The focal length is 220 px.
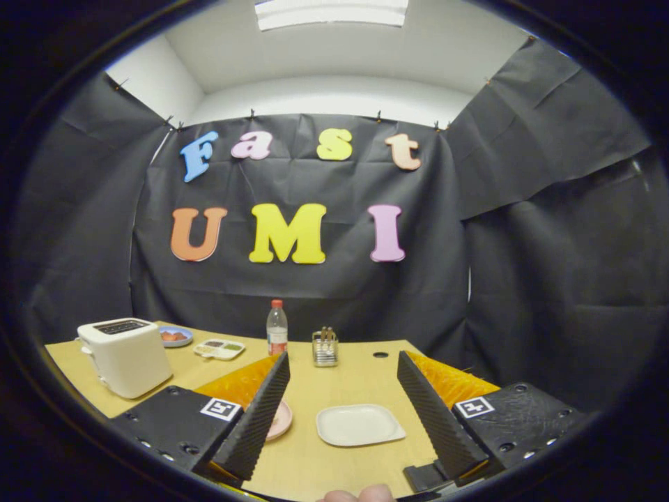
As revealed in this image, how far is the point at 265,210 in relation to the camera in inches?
41.46

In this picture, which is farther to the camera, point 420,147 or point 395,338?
point 420,147

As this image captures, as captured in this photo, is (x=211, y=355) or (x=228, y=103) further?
(x=228, y=103)

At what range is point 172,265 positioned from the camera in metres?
0.92

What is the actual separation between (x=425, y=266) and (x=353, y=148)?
2.732ft

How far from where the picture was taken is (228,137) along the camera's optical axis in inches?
43.04

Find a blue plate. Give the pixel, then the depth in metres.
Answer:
(175, 337), 0.610 metres

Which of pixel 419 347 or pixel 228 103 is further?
pixel 228 103

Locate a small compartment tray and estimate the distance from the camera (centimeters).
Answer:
(219,348), 63.6 centimeters

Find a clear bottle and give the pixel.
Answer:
(277,328)

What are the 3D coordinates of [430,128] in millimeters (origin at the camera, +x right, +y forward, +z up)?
(607, 1157, 927)

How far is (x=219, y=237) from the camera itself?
1002 mm

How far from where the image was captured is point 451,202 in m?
1.06

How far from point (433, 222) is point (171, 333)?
4.413ft

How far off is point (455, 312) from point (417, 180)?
2.679 feet

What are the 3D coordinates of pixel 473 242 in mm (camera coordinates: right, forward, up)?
(690, 967, 53)

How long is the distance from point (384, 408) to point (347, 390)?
0.420 ft

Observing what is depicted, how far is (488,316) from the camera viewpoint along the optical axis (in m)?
0.79

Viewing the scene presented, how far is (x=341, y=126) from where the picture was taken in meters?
1.15

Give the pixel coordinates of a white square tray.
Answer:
(359,424)

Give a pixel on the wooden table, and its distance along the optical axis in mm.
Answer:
[350, 376], 522 mm

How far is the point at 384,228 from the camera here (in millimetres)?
1064

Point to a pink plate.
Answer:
[281,420]
